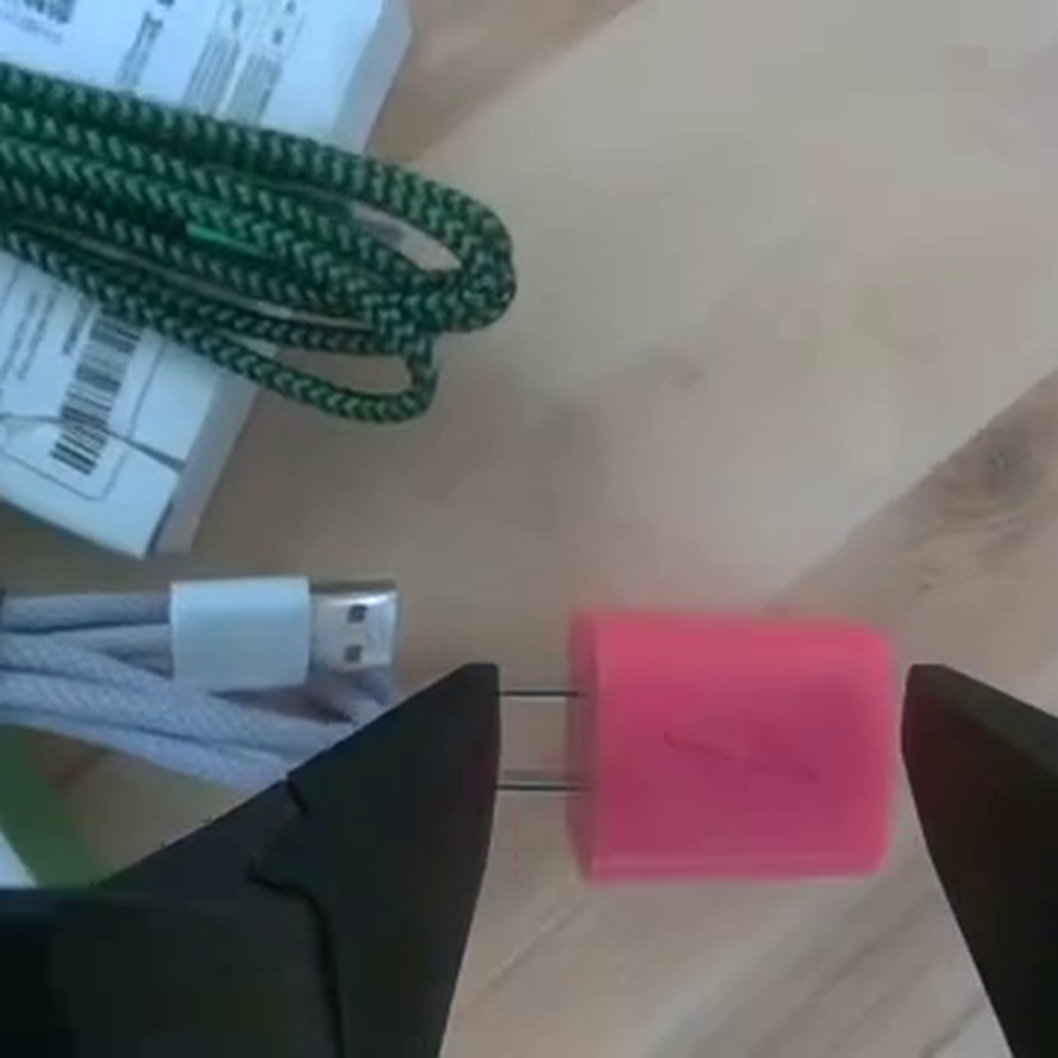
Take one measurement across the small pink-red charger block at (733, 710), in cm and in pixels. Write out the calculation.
Real size ~ 3.2 cm
Opposite edges: (733, 615), (733, 877)
Size in the image = 877 - 615 = 262 px
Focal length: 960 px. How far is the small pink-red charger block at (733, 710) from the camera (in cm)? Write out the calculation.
Distance from the camera = focal length * real size / size in the image = 960 * 3.2 / 262 = 11.7 cm
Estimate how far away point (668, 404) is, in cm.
14.8
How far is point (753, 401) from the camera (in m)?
0.15
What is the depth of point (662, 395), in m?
0.15
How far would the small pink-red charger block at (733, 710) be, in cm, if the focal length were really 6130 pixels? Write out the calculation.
Distance from the camera = focal length * real size / size in the image = 6130 * 3.2 / 262 = 74.9 cm
